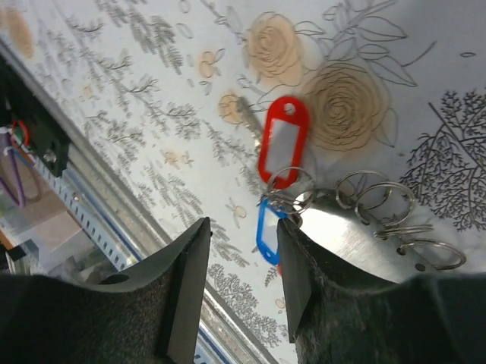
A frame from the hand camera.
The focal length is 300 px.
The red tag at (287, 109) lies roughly 59 mm from the fingertips.
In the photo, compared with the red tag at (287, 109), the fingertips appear lower.
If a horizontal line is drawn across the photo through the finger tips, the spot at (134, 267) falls below it.
